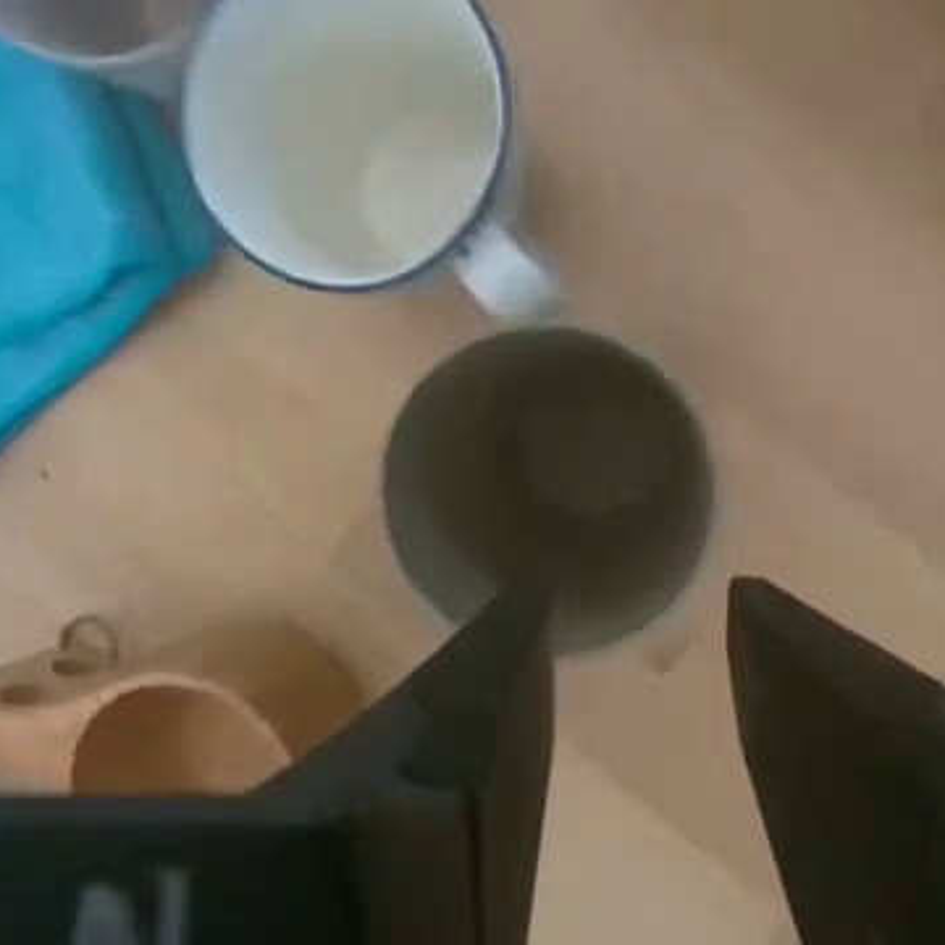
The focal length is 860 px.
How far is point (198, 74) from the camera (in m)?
0.21
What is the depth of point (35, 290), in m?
0.32
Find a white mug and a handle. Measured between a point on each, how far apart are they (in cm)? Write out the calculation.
White mug: pixel (350, 127), depth ≈ 21.1 cm
Handle: pixel (513, 284), depth ≈ 21.5 cm
Offset in the image plane ≈ 5.5 cm
Depth offset = 21.5 - 21.1 = 0.4 cm
Distance = √(offset in the image plane² + depth offset²) = √(5.5² + 0.4²) = 5.5 cm
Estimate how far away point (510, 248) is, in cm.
21.3
